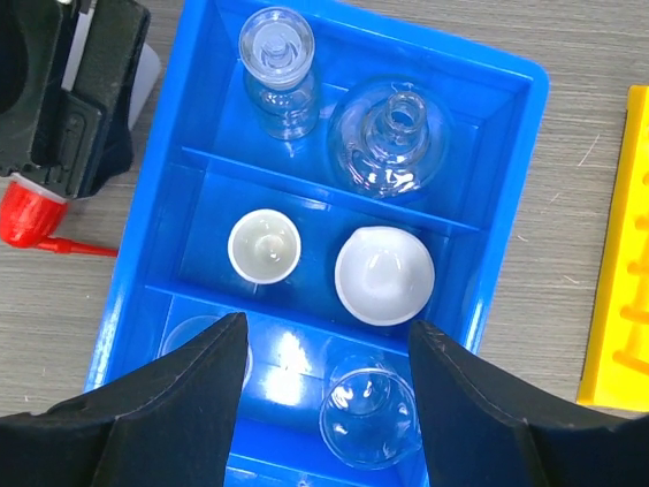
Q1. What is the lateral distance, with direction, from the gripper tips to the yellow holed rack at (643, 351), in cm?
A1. 22.3 cm right, roughly.

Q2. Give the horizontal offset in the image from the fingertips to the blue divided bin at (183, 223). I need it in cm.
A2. It's 9.7 cm left.

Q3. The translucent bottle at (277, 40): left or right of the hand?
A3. It's left for the translucent bottle at (277, 40).

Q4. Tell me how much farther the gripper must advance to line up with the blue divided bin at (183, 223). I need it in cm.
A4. The blue divided bin at (183, 223): 13.3 cm.

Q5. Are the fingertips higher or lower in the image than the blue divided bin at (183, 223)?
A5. The fingertips are lower in the image.

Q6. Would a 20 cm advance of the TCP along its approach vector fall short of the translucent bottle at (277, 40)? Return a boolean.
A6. False

